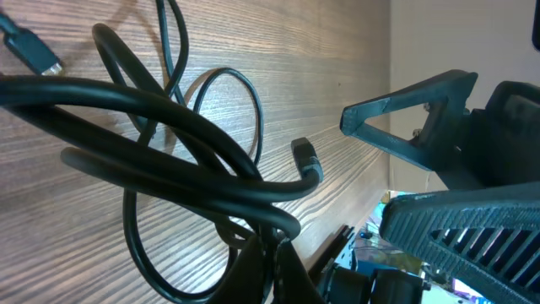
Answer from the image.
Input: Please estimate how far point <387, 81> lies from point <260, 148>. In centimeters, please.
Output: Approximately 62.0 centimetres.
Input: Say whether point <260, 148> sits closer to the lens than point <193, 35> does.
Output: No.
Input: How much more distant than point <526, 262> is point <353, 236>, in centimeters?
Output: Approximately 47.6 centimetres.
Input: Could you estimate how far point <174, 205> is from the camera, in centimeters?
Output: Approximately 23.7 centimetres.
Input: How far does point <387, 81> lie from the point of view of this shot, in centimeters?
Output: Approximately 79.3 centimetres.
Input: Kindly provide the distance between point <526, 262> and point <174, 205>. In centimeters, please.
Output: Approximately 22.4 centimetres.
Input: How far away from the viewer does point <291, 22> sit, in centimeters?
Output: Approximately 36.7 centimetres.
